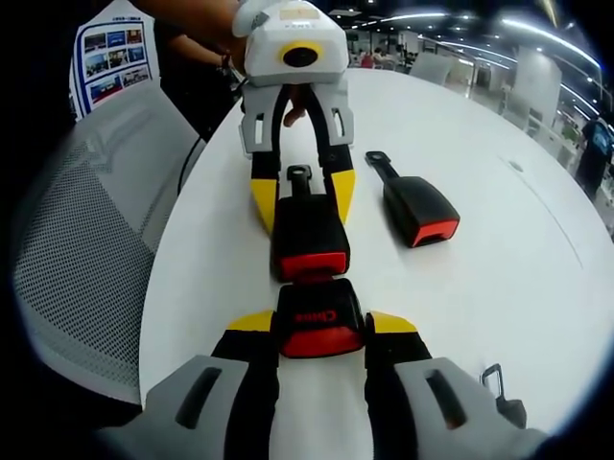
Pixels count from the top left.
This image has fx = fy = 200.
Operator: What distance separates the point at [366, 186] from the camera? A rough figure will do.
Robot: 21 centimeters
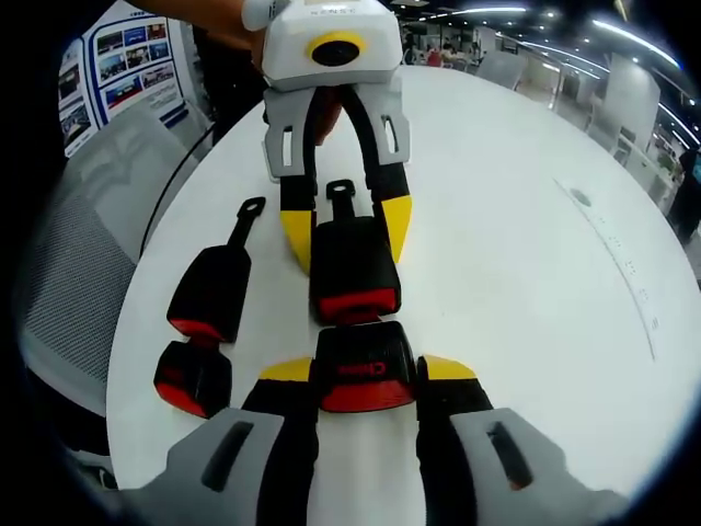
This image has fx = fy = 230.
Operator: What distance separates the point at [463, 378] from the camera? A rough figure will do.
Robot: 8 centimeters
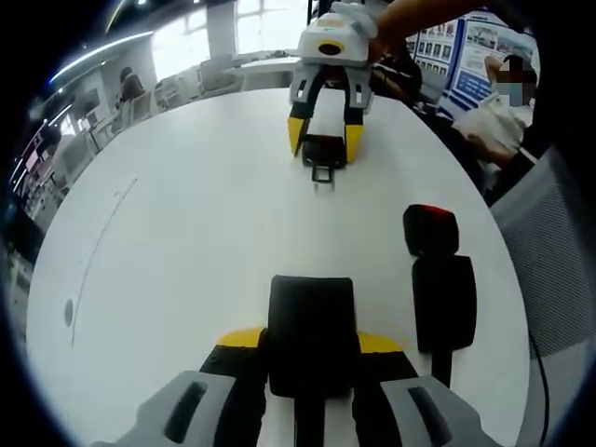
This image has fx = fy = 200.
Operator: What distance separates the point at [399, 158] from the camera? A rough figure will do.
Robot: 25 centimeters
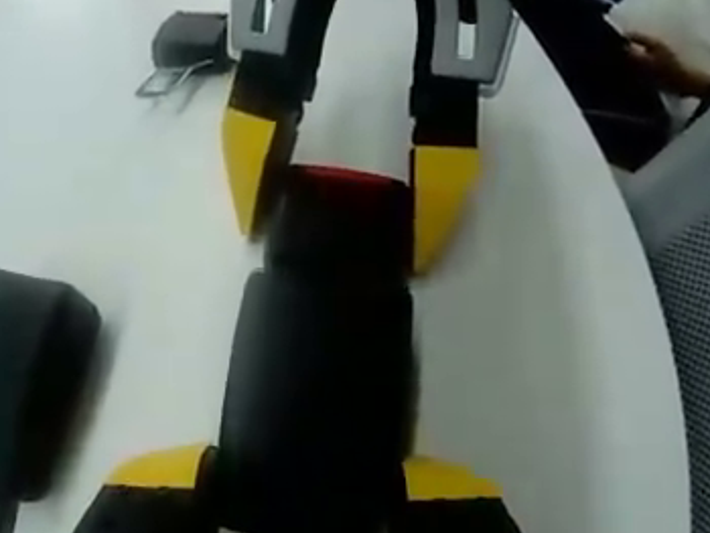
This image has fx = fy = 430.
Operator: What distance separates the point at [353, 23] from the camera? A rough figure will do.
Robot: 28 centimeters
